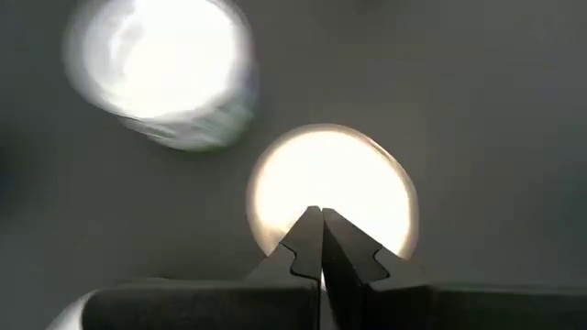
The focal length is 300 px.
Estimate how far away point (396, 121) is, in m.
0.222
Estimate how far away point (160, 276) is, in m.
0.193
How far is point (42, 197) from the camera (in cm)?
20.1
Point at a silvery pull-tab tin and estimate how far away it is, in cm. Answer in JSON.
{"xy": [160, 63], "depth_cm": 15.5}
